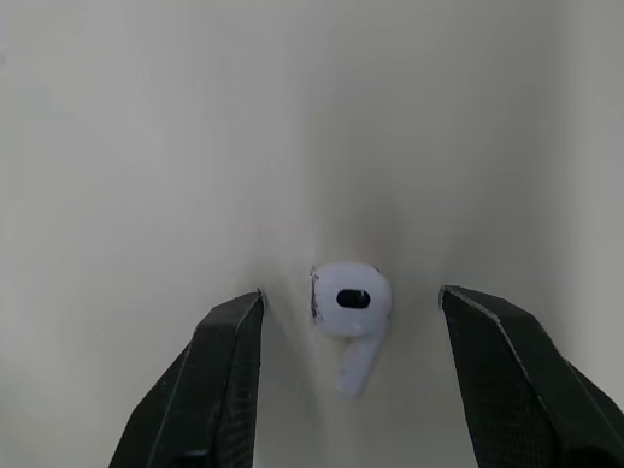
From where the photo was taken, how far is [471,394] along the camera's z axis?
0.08 metres

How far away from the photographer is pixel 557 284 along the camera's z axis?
10.1 cm

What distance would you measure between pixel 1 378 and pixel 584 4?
147mm

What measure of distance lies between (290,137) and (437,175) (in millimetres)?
31

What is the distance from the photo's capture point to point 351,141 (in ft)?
0.31

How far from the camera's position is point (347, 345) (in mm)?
101

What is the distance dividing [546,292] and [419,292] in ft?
0.10

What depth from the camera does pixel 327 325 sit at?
0.323 feet

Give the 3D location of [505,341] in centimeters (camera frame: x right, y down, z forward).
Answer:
(3.0, 1.7, 7.1)

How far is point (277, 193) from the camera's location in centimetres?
9.6

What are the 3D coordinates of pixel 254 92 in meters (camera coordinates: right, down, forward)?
(-0.011, -0.027, 0.091)

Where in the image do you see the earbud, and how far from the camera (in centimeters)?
(351, 308), 9.7 centimeters

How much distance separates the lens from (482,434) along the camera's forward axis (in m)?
0.08

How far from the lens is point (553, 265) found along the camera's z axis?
0.328ft

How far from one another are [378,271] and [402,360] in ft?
0.07
